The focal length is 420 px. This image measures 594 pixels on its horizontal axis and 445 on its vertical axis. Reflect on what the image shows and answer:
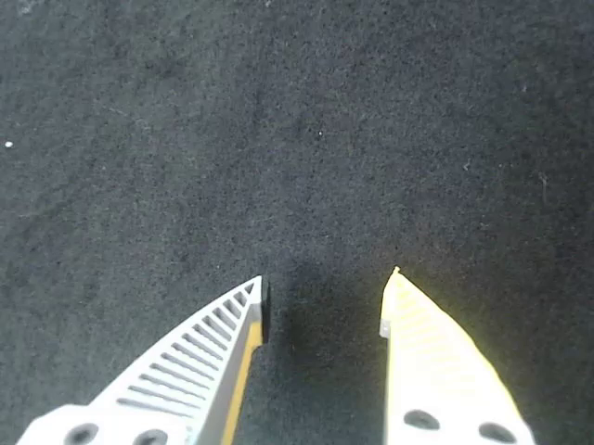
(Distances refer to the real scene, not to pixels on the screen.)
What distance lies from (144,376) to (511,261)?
110 mm

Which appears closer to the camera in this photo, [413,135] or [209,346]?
[209,346]

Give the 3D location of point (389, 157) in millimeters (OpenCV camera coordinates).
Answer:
(33, -19, 137)

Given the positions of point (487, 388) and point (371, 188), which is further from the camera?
point (371, 188)

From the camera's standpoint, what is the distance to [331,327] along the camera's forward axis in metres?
0.134

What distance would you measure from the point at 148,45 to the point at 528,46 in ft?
0.416

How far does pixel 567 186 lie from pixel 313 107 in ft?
0.275

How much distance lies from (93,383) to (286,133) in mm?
103

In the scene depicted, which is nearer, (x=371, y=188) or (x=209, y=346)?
(x=209, y=346)

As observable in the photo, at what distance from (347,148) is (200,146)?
0.049 meters

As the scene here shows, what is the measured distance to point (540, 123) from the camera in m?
0.135

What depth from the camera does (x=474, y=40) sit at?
139 millimetres

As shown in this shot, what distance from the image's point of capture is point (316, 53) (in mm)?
142

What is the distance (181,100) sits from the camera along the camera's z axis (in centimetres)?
14.4

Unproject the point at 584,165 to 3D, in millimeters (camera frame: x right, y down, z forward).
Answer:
(93, -16, 133)

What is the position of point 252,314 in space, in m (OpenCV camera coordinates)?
(-0.009, 0.025, 0.109)

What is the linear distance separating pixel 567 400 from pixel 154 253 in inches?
5.36

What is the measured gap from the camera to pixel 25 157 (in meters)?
0.147

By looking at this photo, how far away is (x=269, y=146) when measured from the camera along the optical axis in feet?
0.461

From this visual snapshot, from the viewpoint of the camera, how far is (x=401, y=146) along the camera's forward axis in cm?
13.7

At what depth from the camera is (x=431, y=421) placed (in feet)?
0.232
